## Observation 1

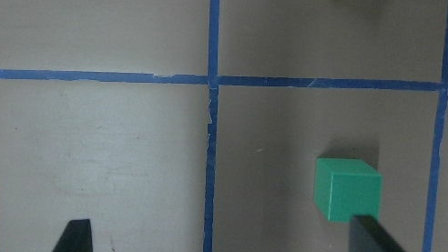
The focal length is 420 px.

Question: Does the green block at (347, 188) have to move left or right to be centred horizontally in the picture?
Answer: Left

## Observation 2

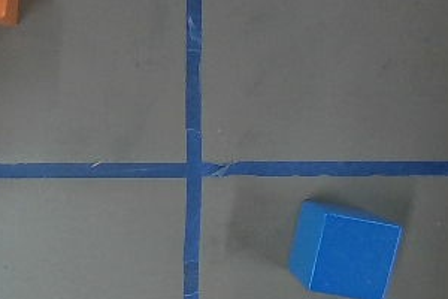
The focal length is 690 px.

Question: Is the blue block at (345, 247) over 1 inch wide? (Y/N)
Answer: Y

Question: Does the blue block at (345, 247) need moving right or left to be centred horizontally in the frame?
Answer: Left

